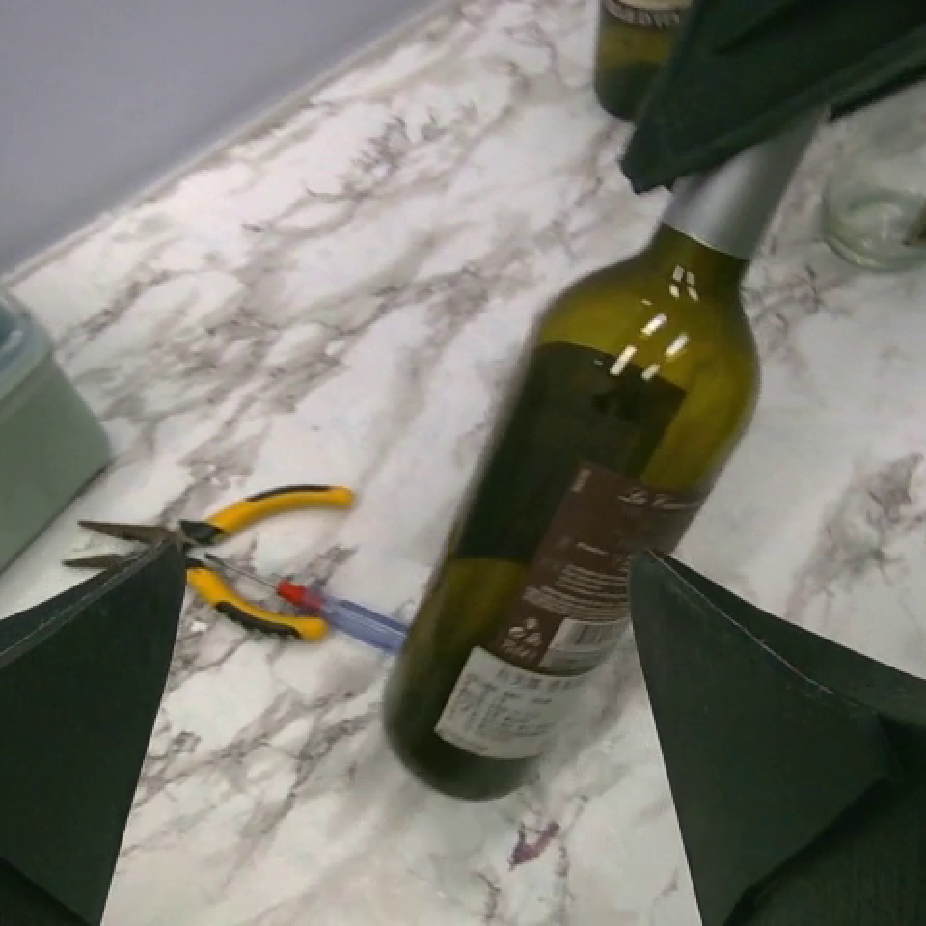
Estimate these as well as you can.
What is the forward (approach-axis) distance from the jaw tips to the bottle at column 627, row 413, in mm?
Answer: 68 millimeters
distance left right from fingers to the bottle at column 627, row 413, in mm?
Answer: right 60 millimeters
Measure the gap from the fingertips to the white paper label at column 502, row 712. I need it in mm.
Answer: 130 millimeters
